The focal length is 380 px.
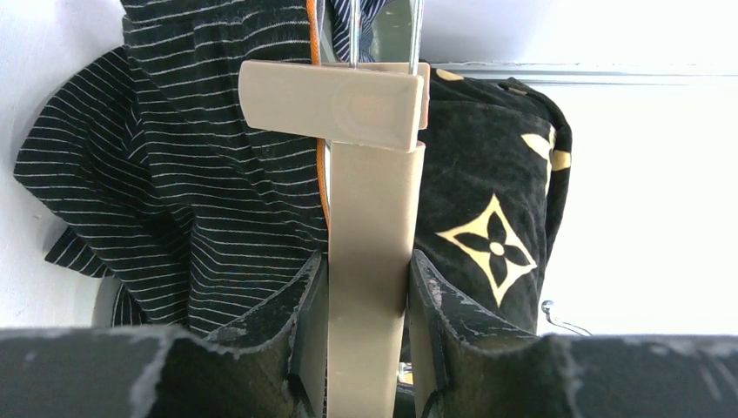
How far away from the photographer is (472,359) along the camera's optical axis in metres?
0.056

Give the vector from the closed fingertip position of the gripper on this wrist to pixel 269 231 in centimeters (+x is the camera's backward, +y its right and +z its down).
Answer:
(-3.1, -4.9, -0.9)

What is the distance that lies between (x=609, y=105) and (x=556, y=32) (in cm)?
19.1

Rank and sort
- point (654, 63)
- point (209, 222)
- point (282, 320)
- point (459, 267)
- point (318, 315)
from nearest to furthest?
point (282, 320)
point (318, 315)
point (209, 222)
point (459, 267)
point (654, 63)

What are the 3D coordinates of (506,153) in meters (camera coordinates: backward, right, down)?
(-0.565, 0.197, -0.085)

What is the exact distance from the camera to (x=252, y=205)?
7.02 inches

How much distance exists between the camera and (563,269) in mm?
710

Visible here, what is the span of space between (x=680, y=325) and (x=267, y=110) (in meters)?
0.820

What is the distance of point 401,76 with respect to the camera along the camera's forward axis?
104 millimetres

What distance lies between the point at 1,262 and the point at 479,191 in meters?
0.503

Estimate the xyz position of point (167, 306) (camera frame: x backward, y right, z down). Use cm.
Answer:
(-19.2, -10.7, 4.9)

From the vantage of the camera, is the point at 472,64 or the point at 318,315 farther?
the point at 472,64

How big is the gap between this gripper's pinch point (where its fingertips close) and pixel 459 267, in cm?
41.1

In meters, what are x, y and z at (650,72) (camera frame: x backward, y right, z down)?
(-0.690, 0.512, -0.255)

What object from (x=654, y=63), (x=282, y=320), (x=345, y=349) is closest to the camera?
(x=282, y=320)

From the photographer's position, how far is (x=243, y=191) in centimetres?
17.7

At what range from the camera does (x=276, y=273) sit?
185 millimetres

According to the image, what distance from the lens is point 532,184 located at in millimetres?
575

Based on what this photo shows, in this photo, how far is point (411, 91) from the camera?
10.5 centimetres

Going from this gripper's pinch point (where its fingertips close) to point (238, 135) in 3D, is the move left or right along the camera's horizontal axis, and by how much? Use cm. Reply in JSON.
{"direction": "left", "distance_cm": 5.5}

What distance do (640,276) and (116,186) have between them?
79.7 cm

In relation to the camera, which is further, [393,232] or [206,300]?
[206,300]

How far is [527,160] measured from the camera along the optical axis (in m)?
0.576

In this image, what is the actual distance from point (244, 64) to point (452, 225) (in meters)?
0.459

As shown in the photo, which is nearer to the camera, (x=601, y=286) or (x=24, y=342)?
(x=24, y=342)

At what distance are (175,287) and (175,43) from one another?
0.387 feet

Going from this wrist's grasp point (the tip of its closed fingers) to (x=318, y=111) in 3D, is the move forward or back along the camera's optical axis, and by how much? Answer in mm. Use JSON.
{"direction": "back", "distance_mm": 35}
